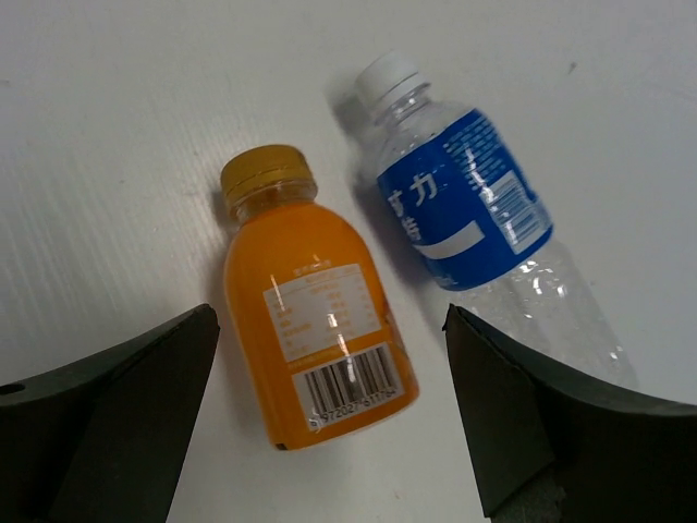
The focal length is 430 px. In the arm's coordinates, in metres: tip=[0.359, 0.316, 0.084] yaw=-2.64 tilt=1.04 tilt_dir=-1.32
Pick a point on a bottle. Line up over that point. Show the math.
Bottle: pixel (330, 367)
Spot straight below the gripper: (330, 315)
Offset right in the picture ~ -0.001 m
Offset up in the picture ~ -0.018 m
Picture right, in the arm's axes = (cos(yaw), sin(yaw)) = (cos(-2.64), sin(-2.64)) = (-0.877, -0.481)
Picture up, in the arm's axes = (-sin(yaw), cos(yaw)) = (0.481, -0.877)
Move = offset right * picture right + offset up * picture up = -0.001 * (-0.877, -0.481) + (-0.018) * (0.481, -0.877) = (-0.008, 0.016) m
Target = tip + move = (0.359, 0.316) + (-0.008, 0.016) = (0.351, 0.332) m
Distance to move = sqrt((-0.008)**2 + 0.016**2) = 0.018 m
Lined up already (within 0.02 m)? 0.018 < 0.02, so yes
